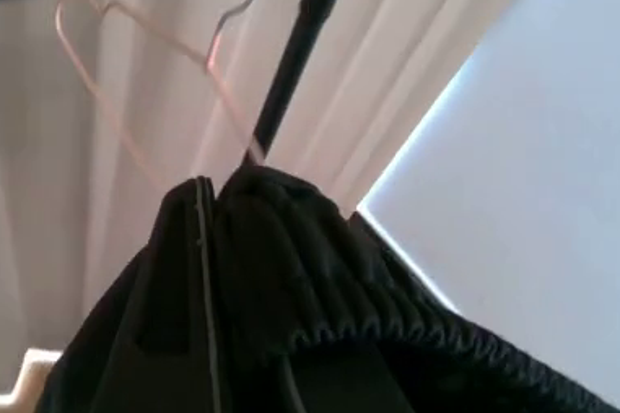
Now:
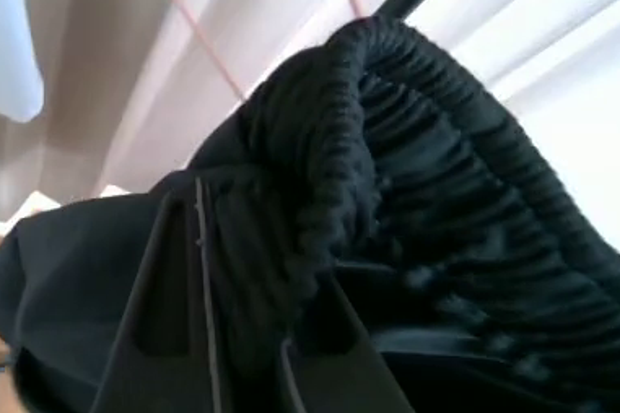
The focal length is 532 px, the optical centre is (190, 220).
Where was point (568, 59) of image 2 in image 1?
[444, 41]
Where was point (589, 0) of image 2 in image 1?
out of view
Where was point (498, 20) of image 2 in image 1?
[372, 35]
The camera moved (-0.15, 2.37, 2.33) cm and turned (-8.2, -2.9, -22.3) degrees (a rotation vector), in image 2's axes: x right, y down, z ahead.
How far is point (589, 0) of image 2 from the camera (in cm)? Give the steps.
In image 1: out of view, so can't triangulate
Depth by eye ≈ 85.9 cm
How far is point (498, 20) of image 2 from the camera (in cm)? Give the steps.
In image 1: (372, 35)
Lens distortion: small
Without the rotation = (372, 35) rotated by (8.2, 2.9, 22.3) degrees = (489, 39)
Shift in y = 39 − 20 = 19 px
Pixels from centre = 39 − 220 = -181 px
Depth = (focal length × move down − pixels from centre × move ahead) ÷ shift = (532 × 2.37 − (-181) × 2.33) ÷ 19 = (1260.84 − (-421.73)) ÷ 19 = 1682.57 ÷ 19 = 88.6 cm
